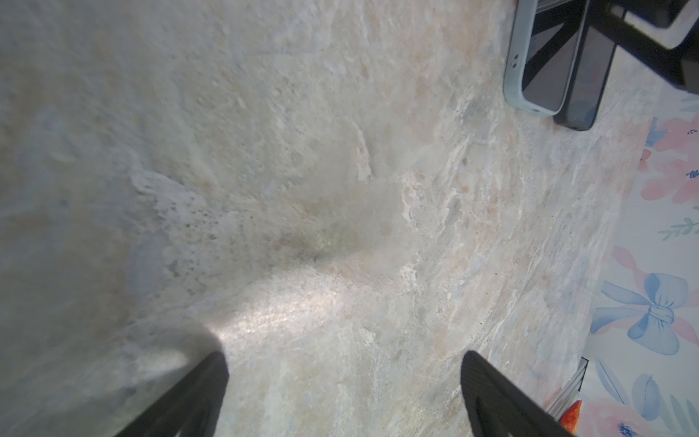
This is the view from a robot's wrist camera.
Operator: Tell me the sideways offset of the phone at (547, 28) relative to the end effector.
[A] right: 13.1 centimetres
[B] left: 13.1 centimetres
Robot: A
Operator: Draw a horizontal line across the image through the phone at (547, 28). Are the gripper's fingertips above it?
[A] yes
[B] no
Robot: B
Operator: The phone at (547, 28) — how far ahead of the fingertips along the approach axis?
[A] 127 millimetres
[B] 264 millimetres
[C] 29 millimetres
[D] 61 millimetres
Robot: A
